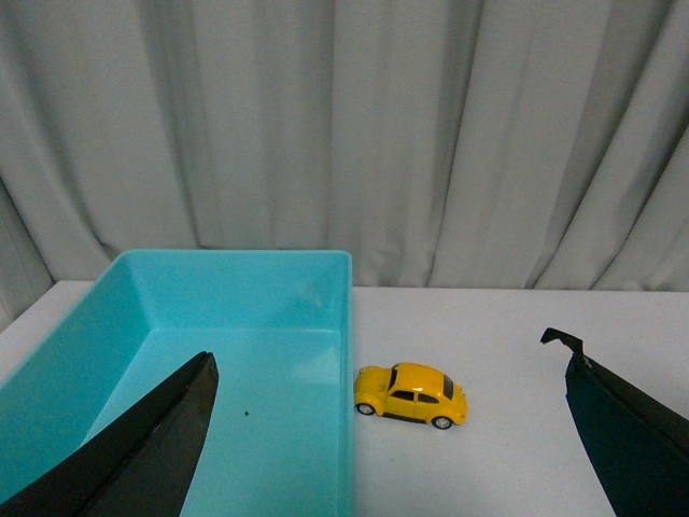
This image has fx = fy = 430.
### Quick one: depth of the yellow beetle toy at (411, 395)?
Roughly 37.9 centimeters

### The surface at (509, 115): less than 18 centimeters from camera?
No

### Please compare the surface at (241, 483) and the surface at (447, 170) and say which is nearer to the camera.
The surface at (241, 483)

